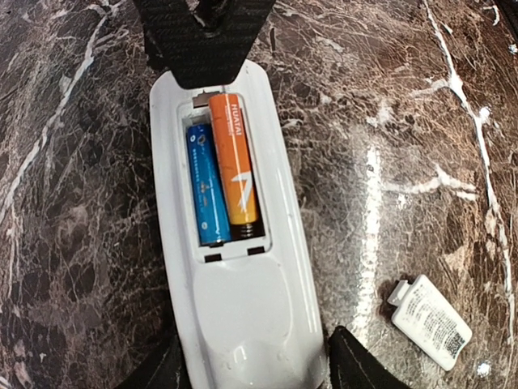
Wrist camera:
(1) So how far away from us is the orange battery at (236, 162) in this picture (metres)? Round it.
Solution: Estimated at 0.09 metres.
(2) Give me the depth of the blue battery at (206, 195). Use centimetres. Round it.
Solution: Estimated at 9 centimetres.
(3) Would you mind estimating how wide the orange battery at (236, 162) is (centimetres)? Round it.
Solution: Around 1 centimetre, I'd say.
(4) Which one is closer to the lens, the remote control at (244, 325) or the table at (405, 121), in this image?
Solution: Going with the remote control.
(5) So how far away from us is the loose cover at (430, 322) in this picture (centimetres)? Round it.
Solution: It's roughly 9 centimetres from the lens.
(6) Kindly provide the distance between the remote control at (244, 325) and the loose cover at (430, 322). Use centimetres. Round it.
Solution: ~8 centimetres
